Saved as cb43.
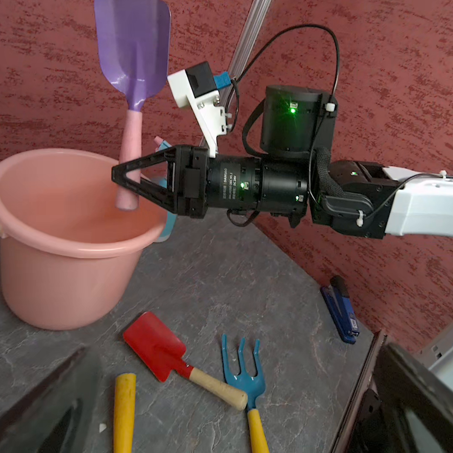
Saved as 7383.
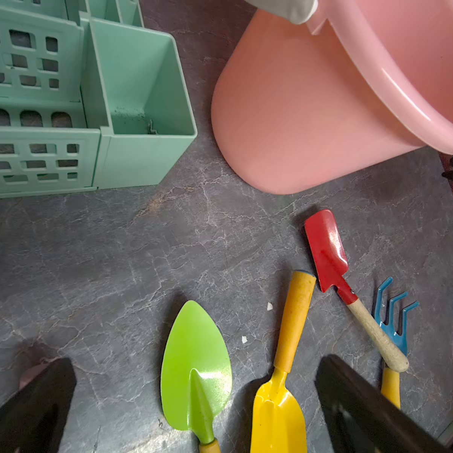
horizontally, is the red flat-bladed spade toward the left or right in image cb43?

left

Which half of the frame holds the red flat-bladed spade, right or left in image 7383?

right

